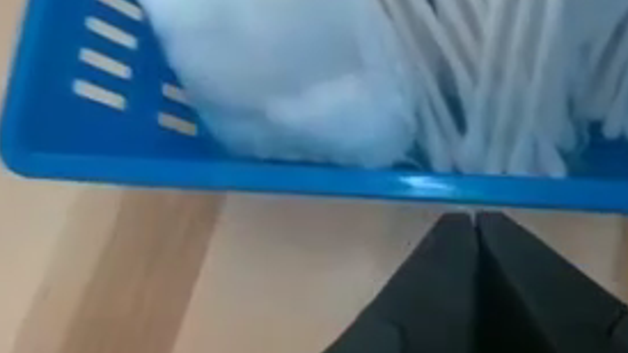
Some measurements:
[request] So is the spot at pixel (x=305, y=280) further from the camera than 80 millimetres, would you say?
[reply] Yes.
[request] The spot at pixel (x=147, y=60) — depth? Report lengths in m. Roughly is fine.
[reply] 0.17
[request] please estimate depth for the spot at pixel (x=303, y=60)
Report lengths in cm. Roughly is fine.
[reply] 14
